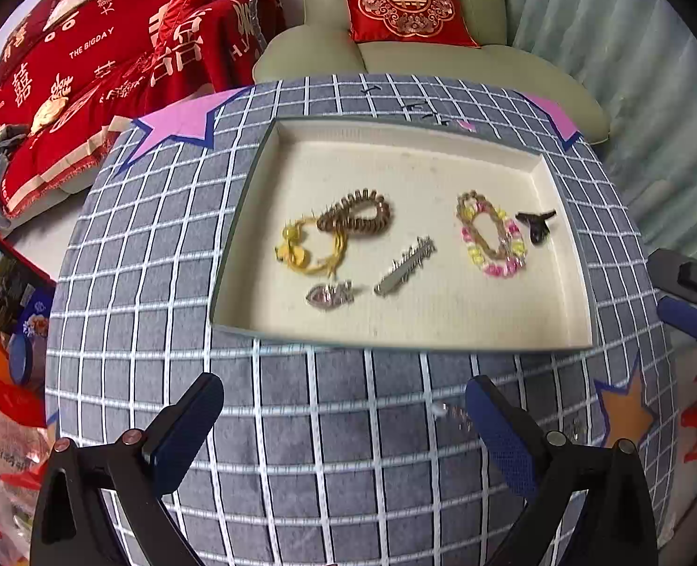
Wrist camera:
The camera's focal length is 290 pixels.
Estimate how far the small pink-stone clip seen at (x=329, y=295) lies from the cream tray seen at (x=433, y=319) in the physical scene.
A. 7.7 cm B. 1.7 cm C. 16.3 cm D. 3.7 cm
A.
Find the difference in distance from the camera, the pale sofa seen at (x=433, y=61) versus the cream tray seen at (x=433, y=319).
A. 65.4 cm B. 36.7 cm
B.
Does the camera see the silver hair clip seen at (x=405, y=267) at a greater distance than the spot at pixel (x=222, y=303)?
A. Yes B. No
A.
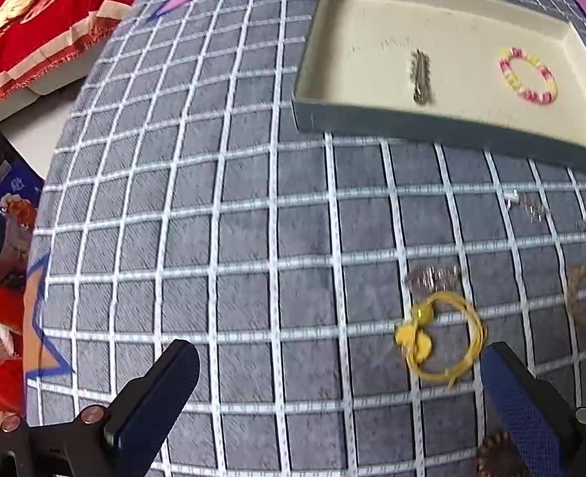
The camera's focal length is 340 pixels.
Estimate how far the spot at pixel (x=275, y=38) lies from the spot at pixel (x=494, y=268) in the physical scene.
A. 16.8 cm B. 27.6 cm
B.
Find the difference in distance from the camera, the spot at pixel (x=346, y=36) versus the spot at pixel (x=484, y=321).
A. 23.4 cm B. 6.0 cm C. 14.9 cm D. 9.5 cm
D.
Does the camera see the spot at pixel (x=494, y=268) at a greater distance than the spot at pixel (x=102, y=267)?
A. Yes B. No
B.
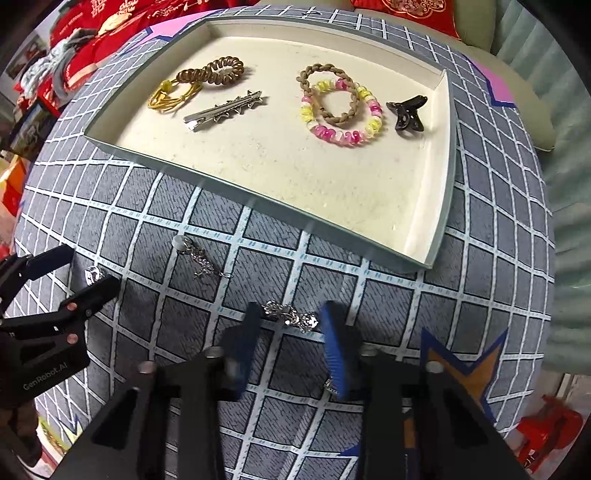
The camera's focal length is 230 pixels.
Estimate how far the silver clip seen at (x=225, y=109) lies from the spot at pixel (x=400, y=297) in the physical scene.
A. 9.0 cm B. 17.2 cm
B.
